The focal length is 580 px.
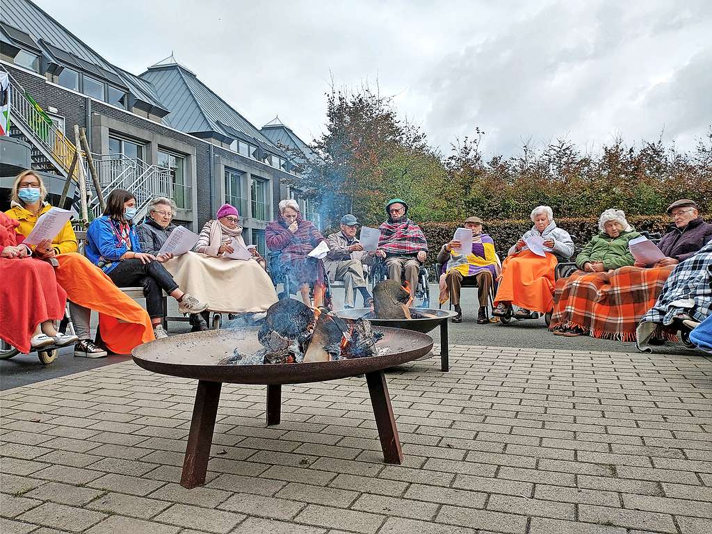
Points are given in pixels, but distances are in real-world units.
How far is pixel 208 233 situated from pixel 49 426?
3.62 m

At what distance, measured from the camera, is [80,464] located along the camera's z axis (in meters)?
2.40

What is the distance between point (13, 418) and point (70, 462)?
2.97 feet

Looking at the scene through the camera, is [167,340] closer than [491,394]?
Yes

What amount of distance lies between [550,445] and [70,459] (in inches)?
81.3

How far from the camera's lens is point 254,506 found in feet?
6.51

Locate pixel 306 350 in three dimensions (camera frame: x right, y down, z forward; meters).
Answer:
(-0.22, 0.37, 2.58)

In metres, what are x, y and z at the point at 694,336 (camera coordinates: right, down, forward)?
(2.26, 0.46, 3.90)

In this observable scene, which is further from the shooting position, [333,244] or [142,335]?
[333,244]

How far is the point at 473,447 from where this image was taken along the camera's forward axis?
258 cm

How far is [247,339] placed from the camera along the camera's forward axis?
2.96m

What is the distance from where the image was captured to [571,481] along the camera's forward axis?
7.11ft

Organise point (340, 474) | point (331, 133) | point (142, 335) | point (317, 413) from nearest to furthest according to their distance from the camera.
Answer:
point (340, 474)
point (317, 413)
point (142, 335)
point (331, 133)

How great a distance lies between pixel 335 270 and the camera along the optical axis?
7.35 meters

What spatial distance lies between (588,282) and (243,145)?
2413cm

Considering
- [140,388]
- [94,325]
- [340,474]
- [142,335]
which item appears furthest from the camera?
[94,325]

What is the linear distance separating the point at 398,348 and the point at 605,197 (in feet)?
40.6

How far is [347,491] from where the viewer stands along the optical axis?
6.91 feet

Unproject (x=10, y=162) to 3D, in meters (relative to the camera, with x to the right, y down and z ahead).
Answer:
(-8.62, -2.61, 14.55)

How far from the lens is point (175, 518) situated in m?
1.89

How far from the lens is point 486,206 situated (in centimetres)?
1479

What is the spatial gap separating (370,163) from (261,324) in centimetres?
1382

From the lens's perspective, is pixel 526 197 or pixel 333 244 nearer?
pixel 333 244
